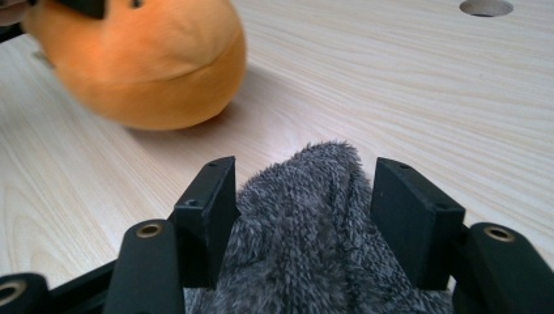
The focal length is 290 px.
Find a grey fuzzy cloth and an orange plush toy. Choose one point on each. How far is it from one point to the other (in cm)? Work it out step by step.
Grey fuzzy cloth: pixel (310, 263), depth ≈ 10.7 cm
Orange plush toy: pixel (149, 62), depth ≈ 16.8 cm
Offset in the image plane ≈ 13.1 cm
Depth offset = 16.8 - 10.7 = 6.1 cm
Total distance = √(offset in the image plane² + depth offset²) = √(13.1² + 6.1²) = 14.5 cm
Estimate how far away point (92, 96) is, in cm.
18.1
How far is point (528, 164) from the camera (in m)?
0.171
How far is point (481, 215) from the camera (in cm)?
15.5
